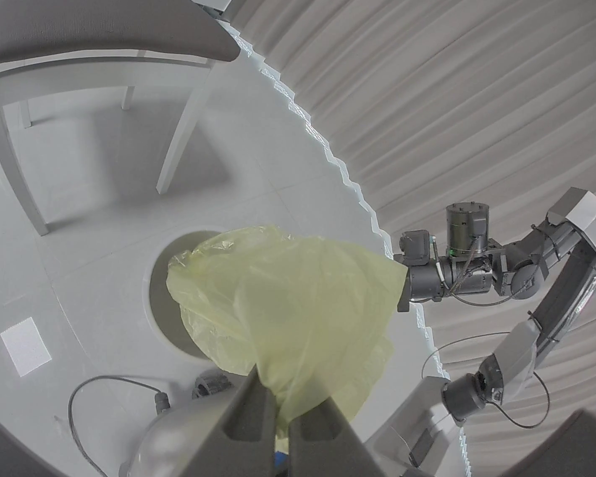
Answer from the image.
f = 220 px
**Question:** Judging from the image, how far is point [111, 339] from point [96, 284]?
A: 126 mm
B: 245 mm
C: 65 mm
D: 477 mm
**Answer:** A: 126 mm

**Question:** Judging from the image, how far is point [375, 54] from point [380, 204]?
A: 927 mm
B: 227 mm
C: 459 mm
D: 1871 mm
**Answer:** A: 927 mm

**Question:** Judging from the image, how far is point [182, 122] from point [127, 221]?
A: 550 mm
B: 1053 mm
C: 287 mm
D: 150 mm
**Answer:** C: 287 mm

